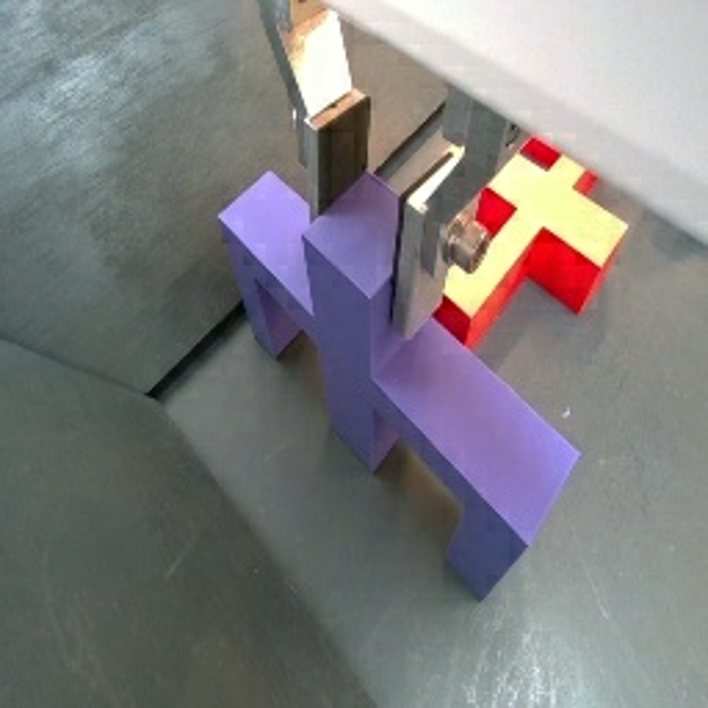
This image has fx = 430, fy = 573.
Figure out whether the spot at pixel (x=684, y=579) or the spot at pixel (x=150, y=363) is nearer the camera. Tell me briefly.
The closer one is the spot at pixel (x=684, y=579).
Assess if the spot at pixel (x=640, y=294) is at a larger distance from the camera than the spot at pixel (x=23, y=388).
Yes
Quick one: the spot at pixel (x=120, y=504) nearer the lens than the spot at pixel (x=253, y=463)?
Yes
Give the depth of the spot at pixel (x=192, y=618) relative to the camera. Tell me briefly.
Approximately 0.146 meters.
